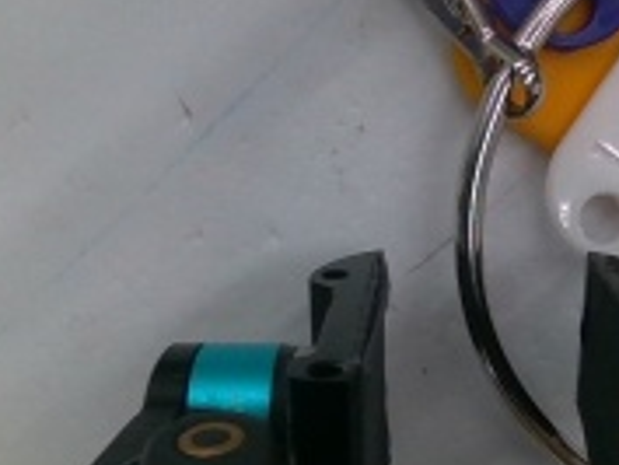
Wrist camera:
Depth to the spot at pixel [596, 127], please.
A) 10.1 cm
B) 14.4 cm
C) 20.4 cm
A

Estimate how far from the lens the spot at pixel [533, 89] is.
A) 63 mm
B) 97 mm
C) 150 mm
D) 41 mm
B

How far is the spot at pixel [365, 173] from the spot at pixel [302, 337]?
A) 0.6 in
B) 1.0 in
B

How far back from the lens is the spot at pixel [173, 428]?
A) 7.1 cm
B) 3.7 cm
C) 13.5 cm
A

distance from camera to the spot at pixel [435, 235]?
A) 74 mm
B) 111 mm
B

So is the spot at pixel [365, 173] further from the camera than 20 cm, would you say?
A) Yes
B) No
B

